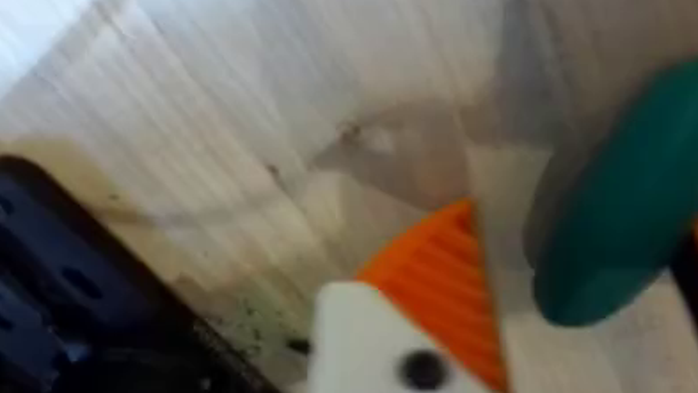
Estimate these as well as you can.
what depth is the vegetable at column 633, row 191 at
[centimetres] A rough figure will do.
approx. 17 cm

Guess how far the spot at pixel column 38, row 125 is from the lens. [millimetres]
approx. 202 mm

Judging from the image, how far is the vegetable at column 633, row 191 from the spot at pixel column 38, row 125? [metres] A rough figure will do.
approx. 0.17 m

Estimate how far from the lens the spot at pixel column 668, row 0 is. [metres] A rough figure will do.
approx. 0.16 m

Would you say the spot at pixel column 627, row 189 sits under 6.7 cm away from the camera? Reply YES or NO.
NO

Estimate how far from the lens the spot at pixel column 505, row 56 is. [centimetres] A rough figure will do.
approx. 17 cm

